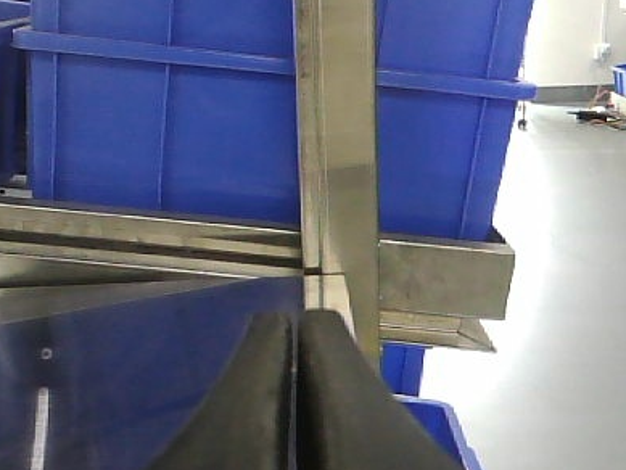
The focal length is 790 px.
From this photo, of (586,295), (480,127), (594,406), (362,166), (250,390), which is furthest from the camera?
(586,295)

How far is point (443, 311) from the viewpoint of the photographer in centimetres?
74.4

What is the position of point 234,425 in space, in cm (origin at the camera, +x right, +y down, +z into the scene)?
(-0.8, 2.0, 8.6)

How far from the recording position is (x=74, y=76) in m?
0.699

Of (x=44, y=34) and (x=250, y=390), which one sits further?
(x=44, y=34)

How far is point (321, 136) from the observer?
662mm

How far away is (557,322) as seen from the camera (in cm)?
246.0

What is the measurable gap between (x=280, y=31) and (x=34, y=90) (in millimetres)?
230

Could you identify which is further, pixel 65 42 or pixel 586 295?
pixel 586 295

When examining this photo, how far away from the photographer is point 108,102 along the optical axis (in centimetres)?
70.6

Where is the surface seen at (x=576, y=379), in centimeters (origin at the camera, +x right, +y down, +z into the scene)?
(70.0, 37.9, 217.3)

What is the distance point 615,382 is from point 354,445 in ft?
7.376

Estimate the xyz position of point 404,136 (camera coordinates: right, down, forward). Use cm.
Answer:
(8.7, -9.3, 74.5)

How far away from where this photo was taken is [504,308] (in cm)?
75.6

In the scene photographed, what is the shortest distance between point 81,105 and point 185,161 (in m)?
0.107

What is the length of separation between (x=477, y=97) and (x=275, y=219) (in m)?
0.220

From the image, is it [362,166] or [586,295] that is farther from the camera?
[586,295]

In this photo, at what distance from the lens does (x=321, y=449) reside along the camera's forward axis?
3.59 inches

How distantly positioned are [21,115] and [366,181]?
357 mm

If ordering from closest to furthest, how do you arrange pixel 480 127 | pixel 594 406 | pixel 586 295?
pixel 480 127 → pixel 594 406 → pixel 586 295

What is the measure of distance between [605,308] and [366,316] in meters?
2.048

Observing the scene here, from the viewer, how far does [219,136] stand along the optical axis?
2.334 feet

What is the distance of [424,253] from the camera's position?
71.8 centimetres
